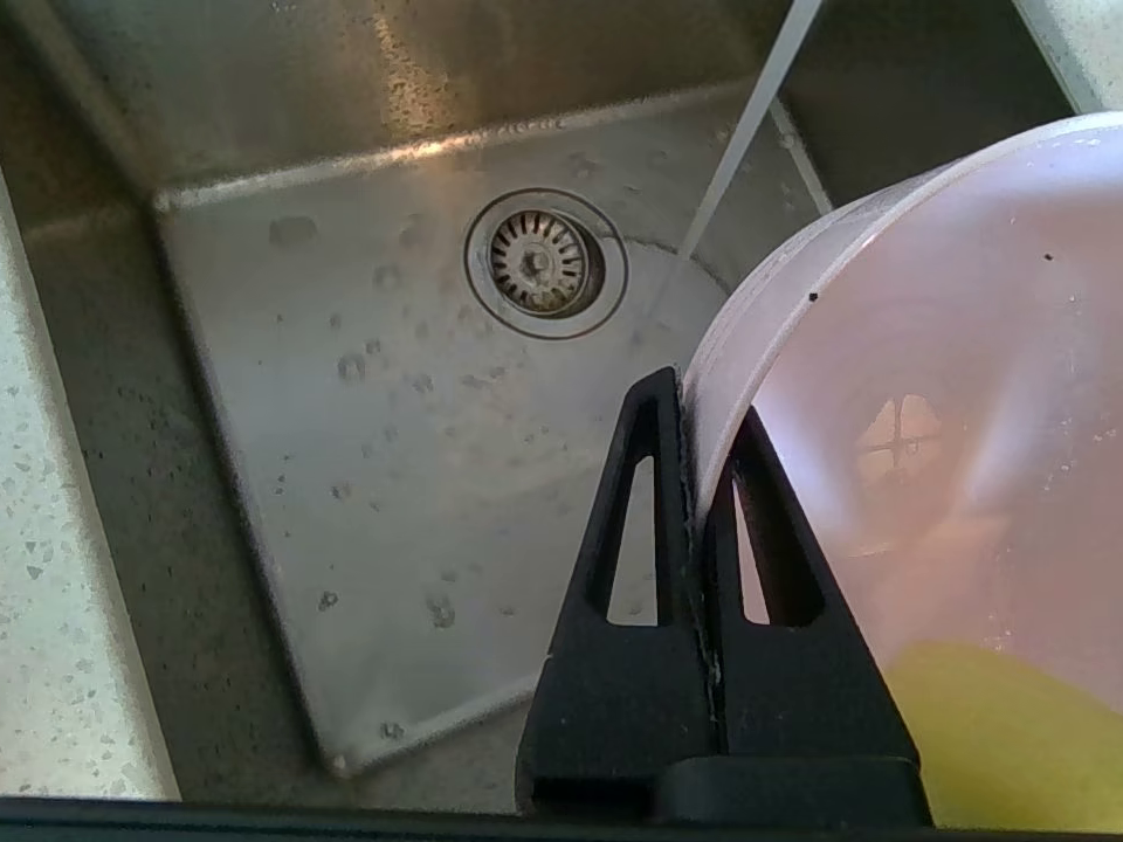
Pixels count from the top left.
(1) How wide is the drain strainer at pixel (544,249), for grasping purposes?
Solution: Approximately 4.5 in.
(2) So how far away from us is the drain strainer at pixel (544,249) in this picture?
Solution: Approximately 21.3 in.
